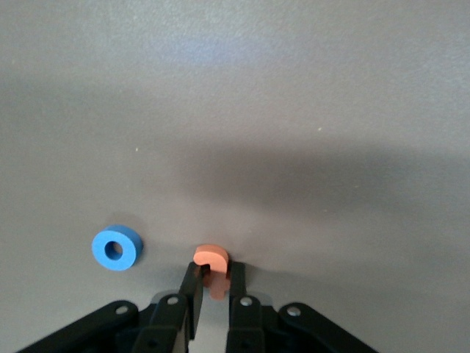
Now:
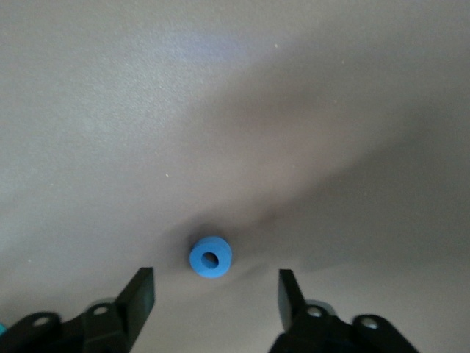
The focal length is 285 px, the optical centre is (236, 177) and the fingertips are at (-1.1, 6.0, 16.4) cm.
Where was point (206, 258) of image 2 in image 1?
[113, 246]
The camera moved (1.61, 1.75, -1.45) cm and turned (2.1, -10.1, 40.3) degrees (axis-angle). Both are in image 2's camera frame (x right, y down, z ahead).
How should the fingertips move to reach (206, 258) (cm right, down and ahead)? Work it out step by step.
Match in image 1: (113, 246)
Lens distortion: small
With the camera's turn undone = (113, 246) rotated by (-2.1, 10.1, -40.3) degrees = (238, 299)
Shift in y = 299 - 258 = 41 px
Pixels from centre = 299 - 177 = 122 px
Depth = (focal length * move down - pixels from centre * move ahead) / shift = (285 * 1.75 - 122 * (-1.45)) / 41 = (498.75 - (-176.9)) / 41 = 675.65 / 41 = 16.5 cm
Right of the camera = (x - centre x) * depth / focal length = (206 - 236) * 16.5 / 285 = -1.7 cm
Down from the camera = (y - centre y) * depth / focal length = (258 - 177) * 16.5 / 285 = 4.7 cm
Offset = (right, down, depth) - fingertips = (-1.7, 4.7, 16.5) - (-1.1, 6.0, 16.4) = (-0.6, -1.3, 0.1) cm
Would the fingertips close on that exact spot? maybe
